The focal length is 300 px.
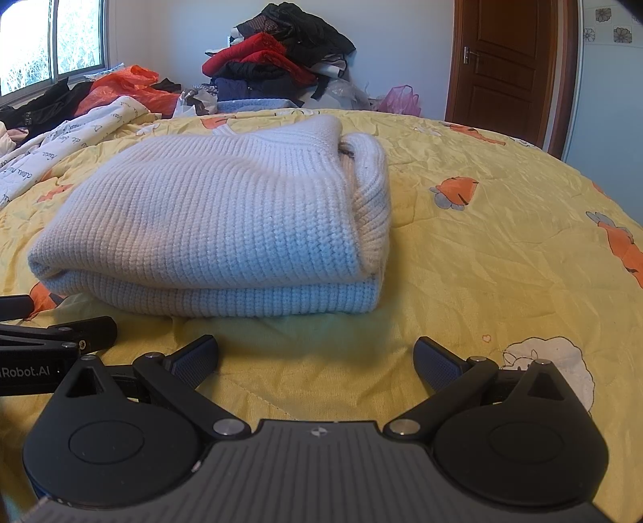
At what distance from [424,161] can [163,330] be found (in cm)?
37.0

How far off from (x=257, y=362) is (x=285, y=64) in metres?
1.754

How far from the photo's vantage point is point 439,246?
8.31 inches

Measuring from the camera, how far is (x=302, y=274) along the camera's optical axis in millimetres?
126

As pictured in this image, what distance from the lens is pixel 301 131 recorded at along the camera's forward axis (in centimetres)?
20.3

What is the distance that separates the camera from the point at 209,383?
12.4 cm

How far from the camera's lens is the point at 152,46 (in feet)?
6.057

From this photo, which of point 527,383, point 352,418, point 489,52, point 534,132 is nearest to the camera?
point 527,383

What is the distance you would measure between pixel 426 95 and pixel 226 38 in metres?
1.647

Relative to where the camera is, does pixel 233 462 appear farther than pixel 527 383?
No

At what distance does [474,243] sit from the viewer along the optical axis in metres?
0.216

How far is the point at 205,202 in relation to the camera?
0.452ft

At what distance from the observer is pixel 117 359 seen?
5.05 inches

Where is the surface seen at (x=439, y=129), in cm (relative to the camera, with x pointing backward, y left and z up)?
(-58.3, -27.5, 31.5)

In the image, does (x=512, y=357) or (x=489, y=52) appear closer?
(x=512, y=357)

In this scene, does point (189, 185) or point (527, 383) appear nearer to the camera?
point (527, 383)

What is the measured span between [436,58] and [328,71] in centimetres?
87.8

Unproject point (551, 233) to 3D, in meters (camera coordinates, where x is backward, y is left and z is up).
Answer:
(-0.236, -0.240, 0.036)

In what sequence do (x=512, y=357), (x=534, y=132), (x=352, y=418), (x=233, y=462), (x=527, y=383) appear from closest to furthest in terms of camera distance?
(x=233, y=462)
(x=527, y=383)
(x=352, y=418)
(x=512, y=357)
(x=534, y=132)

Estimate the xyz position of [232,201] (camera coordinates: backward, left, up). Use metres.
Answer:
(-0.134, 0.040, 0.031)

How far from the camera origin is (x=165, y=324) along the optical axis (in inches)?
5.79

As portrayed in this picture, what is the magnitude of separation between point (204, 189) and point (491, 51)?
2456 millimetres

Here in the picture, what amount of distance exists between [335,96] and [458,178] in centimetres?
158.5
